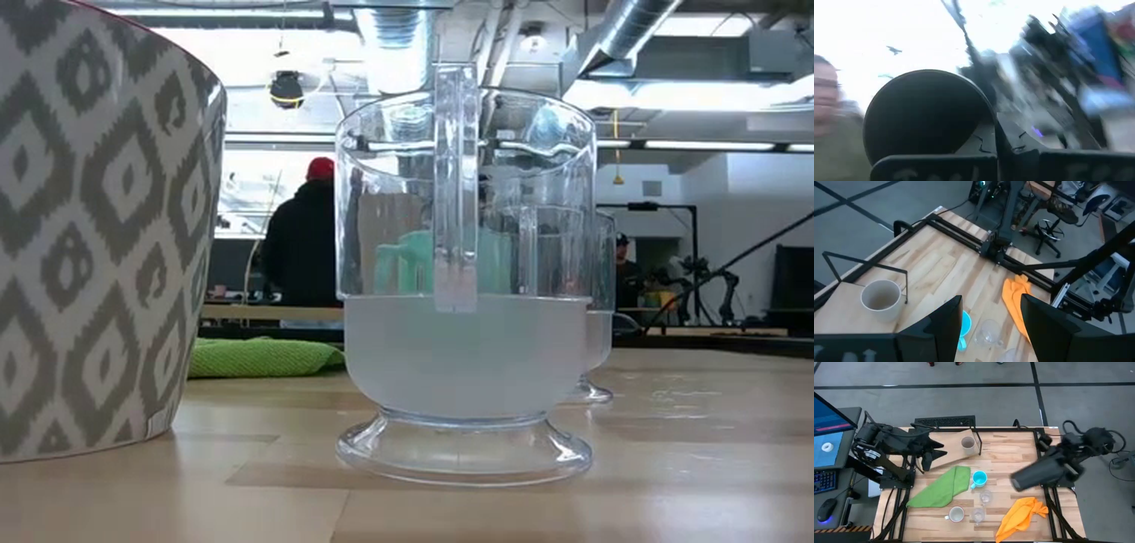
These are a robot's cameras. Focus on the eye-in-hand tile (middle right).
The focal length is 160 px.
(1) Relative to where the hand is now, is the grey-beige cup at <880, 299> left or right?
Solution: left
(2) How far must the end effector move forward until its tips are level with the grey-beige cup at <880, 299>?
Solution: roughly 29.4 centimetres
